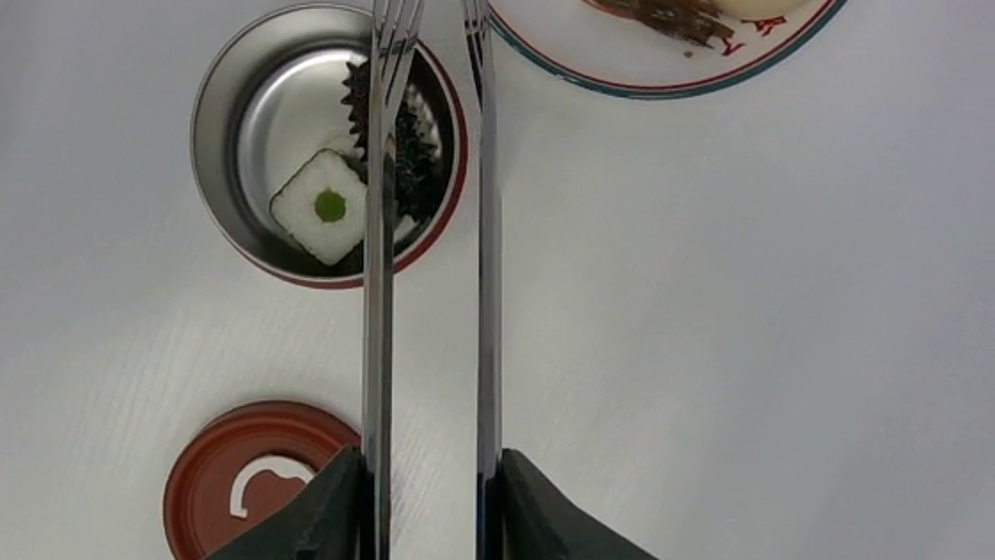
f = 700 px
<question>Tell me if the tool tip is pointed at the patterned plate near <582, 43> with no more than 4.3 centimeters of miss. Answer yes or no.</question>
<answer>no</answer>
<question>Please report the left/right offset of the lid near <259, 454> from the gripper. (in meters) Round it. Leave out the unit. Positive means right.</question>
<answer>-0.09</answer>
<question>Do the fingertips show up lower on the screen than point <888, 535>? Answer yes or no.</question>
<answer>no</answer>
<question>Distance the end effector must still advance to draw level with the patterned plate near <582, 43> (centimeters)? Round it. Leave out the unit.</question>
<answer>23</answer>
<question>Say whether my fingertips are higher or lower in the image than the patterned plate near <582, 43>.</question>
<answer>lower</answer>
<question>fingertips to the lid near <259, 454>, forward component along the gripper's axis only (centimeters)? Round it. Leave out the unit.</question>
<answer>11</answer>
